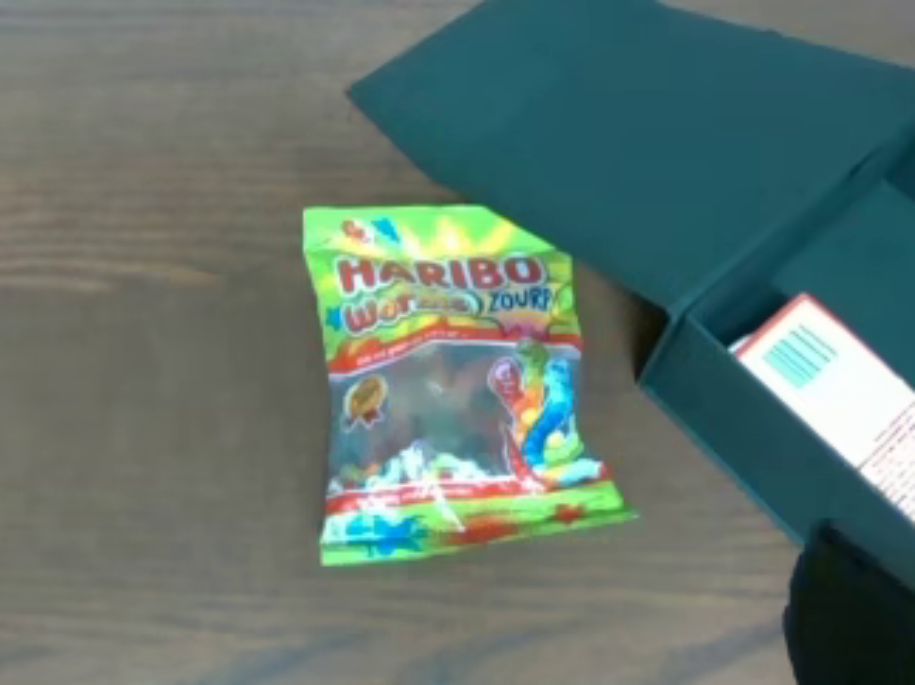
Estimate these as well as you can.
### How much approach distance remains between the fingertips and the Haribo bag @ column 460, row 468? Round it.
10 inches.

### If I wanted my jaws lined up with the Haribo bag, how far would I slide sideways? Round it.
2 inches to the right.

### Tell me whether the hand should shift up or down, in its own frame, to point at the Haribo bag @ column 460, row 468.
Down.

